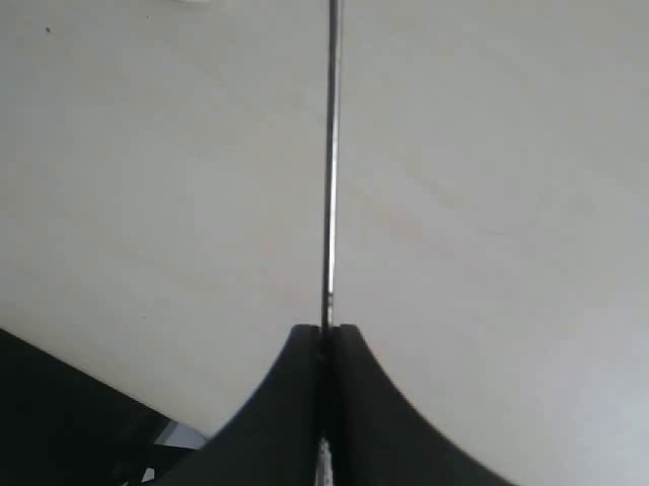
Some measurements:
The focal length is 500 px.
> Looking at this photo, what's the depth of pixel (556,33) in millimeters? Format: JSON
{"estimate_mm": 315}
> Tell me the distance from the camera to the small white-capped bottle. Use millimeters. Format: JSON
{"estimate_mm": null}
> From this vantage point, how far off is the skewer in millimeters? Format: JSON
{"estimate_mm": 306}
